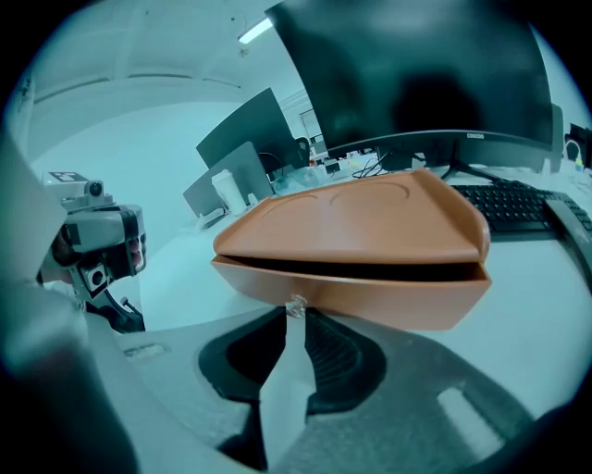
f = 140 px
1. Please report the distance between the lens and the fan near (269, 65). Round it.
no fan in this image
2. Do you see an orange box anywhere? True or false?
true
